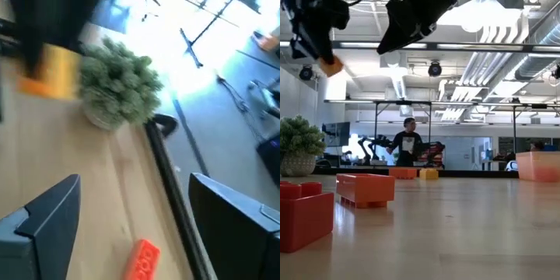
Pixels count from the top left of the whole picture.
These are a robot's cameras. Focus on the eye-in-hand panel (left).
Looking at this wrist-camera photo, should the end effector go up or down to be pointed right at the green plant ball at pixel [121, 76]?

up

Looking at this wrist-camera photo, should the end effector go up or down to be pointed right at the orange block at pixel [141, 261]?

down

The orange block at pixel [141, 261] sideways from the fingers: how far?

right: 28 mm

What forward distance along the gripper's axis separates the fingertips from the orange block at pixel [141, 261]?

168 mm

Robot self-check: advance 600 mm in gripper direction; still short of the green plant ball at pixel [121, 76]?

no

